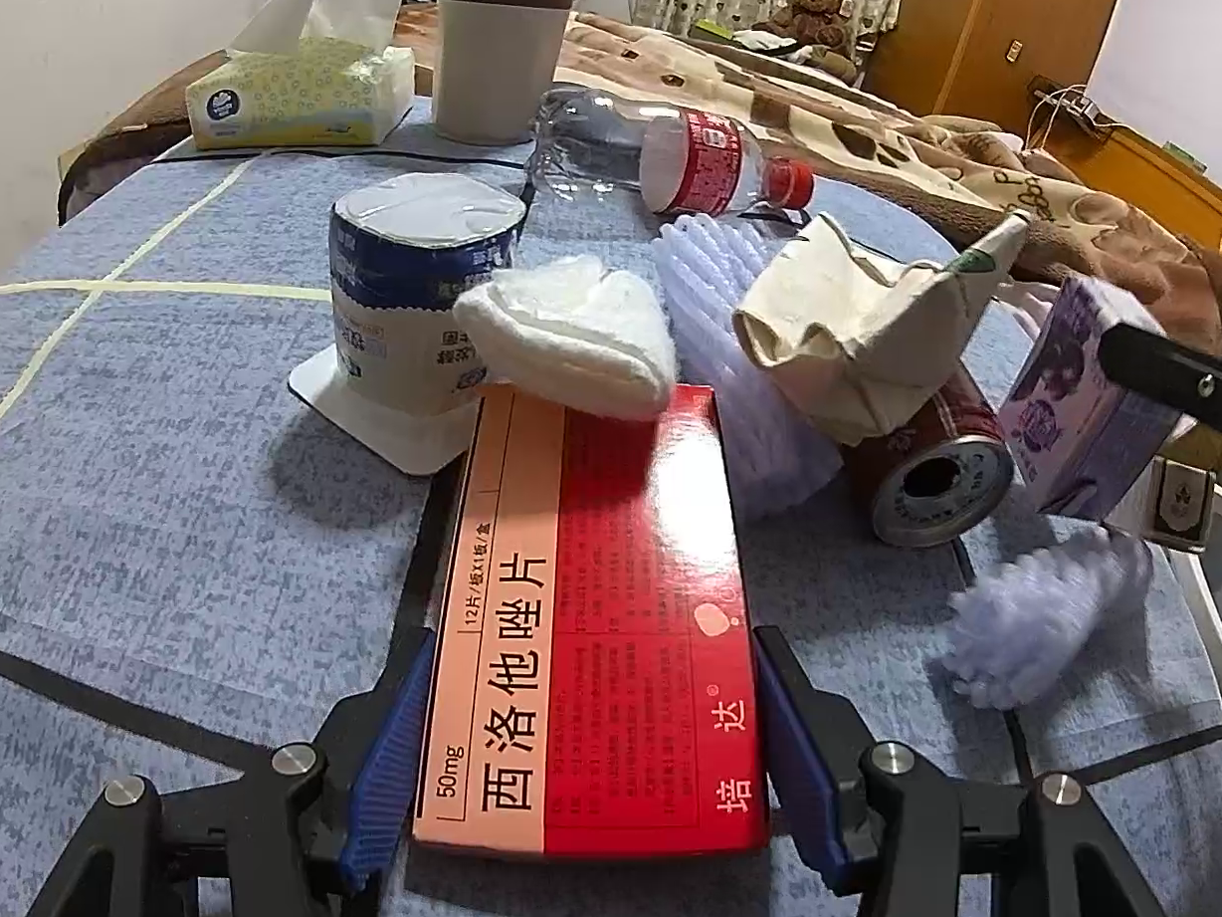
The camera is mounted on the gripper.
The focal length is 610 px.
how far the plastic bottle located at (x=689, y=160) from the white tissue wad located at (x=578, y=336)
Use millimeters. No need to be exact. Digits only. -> 192
